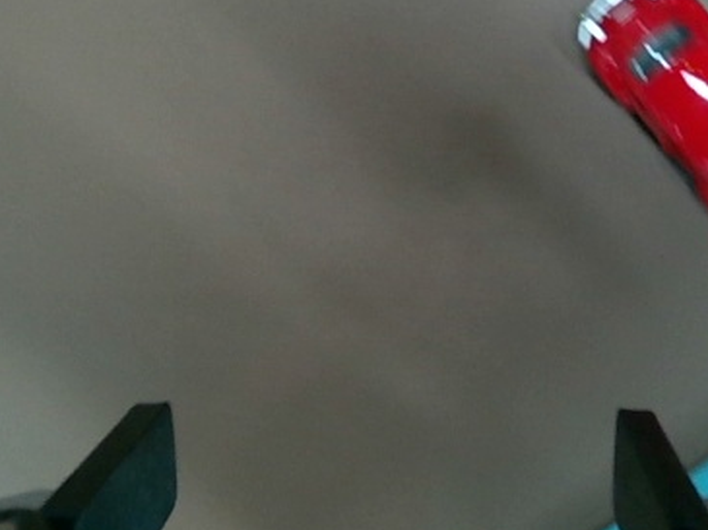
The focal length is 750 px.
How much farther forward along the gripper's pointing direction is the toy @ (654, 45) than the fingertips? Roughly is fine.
11 cm
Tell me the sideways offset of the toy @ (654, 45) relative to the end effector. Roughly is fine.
8 cm right
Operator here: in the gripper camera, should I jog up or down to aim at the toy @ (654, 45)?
Up
